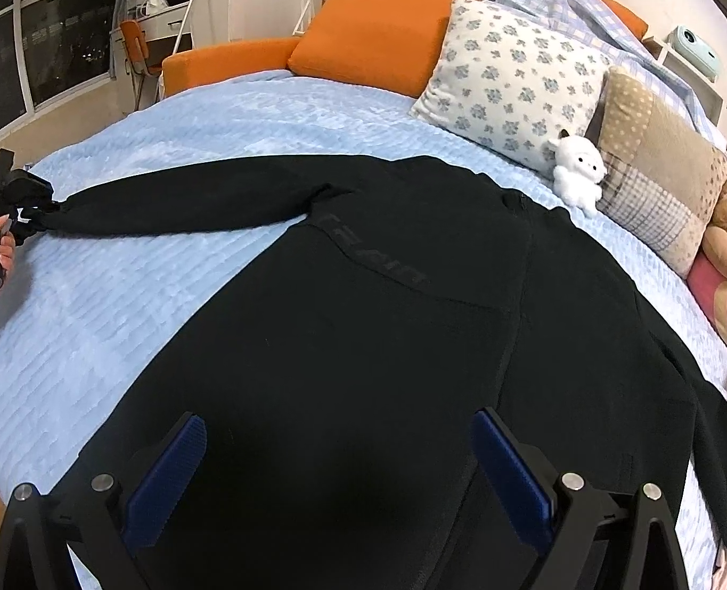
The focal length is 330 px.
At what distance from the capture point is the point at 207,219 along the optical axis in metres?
0.337

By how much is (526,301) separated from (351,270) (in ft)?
0.577

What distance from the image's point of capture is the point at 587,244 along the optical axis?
406 mm

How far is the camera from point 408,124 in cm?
66.6

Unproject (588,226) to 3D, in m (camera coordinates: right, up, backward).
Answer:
(0.436, 0.139, -0.518)

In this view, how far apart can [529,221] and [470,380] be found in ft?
0.951

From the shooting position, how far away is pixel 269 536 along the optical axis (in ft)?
0.483

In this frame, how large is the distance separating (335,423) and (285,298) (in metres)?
0.117

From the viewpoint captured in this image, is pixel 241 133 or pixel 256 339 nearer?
pixel 256 339

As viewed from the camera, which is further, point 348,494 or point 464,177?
point 464,177

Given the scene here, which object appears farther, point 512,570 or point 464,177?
point 464,177

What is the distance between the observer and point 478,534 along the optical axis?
15.5 cm

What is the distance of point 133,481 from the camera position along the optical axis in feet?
0.195

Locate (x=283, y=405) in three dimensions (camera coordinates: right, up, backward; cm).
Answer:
(-5.4, -7.4, -20.9)

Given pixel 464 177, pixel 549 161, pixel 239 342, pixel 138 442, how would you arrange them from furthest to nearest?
pixel 549 161, pixel 464 177, pixel 239 342, pixel 138 442

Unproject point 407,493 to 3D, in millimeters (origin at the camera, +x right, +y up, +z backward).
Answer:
(29, -120, -174)

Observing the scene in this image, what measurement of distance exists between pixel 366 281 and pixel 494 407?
0.153 m

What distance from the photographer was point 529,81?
526mm

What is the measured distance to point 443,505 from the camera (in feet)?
0.553

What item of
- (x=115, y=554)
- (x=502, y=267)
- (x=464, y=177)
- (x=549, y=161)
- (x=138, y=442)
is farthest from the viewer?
(x=549, y=161)

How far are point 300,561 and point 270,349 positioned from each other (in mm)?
152

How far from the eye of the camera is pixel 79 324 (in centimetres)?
22.7

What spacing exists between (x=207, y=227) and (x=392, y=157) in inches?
12.69
